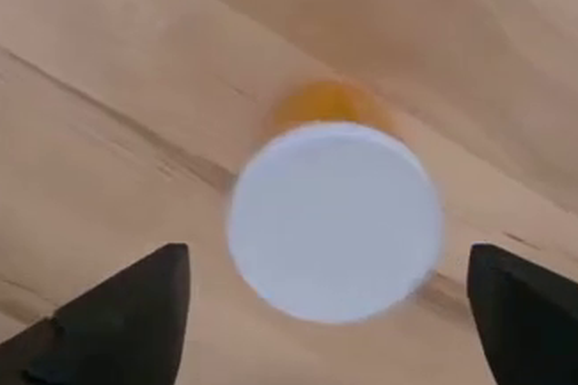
Prompt: Can you tell how far the white cap is from the camera?
Response: Maybe 12.0 centimeters.

